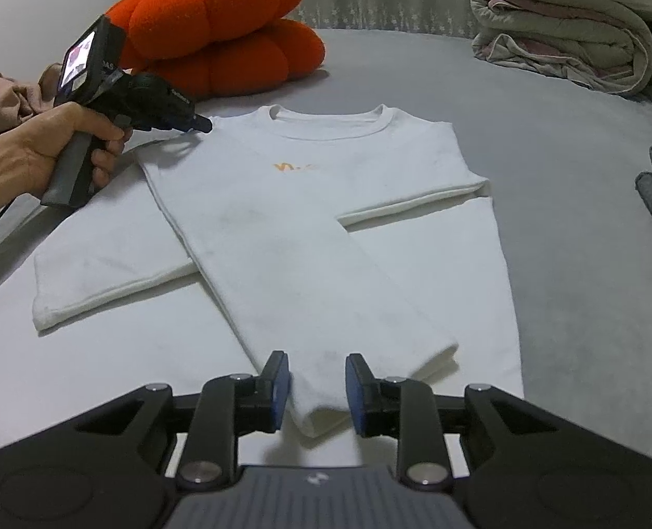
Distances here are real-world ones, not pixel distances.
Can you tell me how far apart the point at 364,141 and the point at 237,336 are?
26.3 cm

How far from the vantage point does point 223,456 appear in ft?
0.199

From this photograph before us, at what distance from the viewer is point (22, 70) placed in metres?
1.167

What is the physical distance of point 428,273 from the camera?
8.94 inches

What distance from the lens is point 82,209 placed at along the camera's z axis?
302 millimetres

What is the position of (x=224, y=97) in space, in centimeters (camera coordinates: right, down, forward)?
(-16.3, -27.1, 56.6)

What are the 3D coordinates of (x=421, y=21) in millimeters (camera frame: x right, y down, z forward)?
(600, -1502, 1980)

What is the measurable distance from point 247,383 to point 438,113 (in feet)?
1.552

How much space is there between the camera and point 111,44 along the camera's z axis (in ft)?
0.926

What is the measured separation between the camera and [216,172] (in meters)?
0.333

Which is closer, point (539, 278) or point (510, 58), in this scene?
point (539, 278)

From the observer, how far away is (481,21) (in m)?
0.774

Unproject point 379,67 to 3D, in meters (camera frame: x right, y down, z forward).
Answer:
(0.111, -0.402, 0.705)

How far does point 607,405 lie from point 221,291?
0.728ft

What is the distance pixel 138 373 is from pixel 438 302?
16.7 cm

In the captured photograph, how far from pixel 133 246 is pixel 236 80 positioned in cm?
39.9

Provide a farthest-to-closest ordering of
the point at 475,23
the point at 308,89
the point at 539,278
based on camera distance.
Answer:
the point at 475,23
the point at 308,89
the point at 539,278

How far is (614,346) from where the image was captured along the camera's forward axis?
176mm

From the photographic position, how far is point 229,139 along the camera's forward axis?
39.5 centimetres

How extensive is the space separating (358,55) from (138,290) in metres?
0.816

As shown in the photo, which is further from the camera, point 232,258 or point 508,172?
point 508,172

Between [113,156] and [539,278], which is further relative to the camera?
[113,156]

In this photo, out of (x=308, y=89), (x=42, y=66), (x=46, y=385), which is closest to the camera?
(x=46, y=385)
